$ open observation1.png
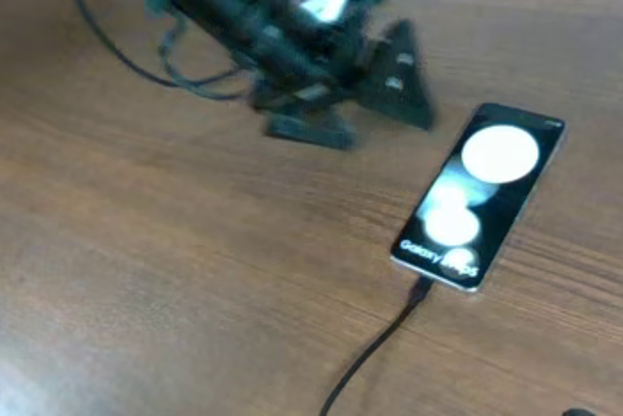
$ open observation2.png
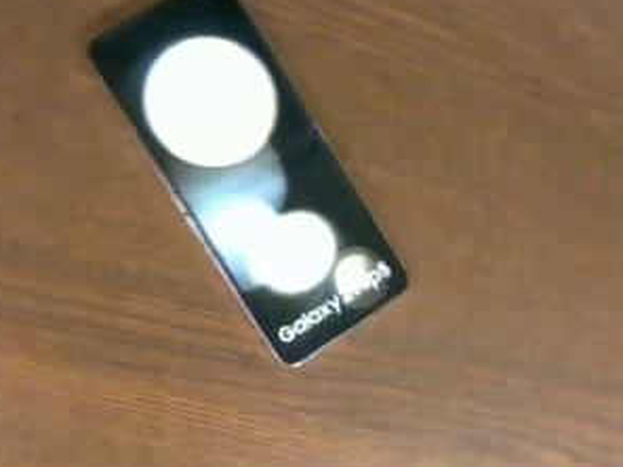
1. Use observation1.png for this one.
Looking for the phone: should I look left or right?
right
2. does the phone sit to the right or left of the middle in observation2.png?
left
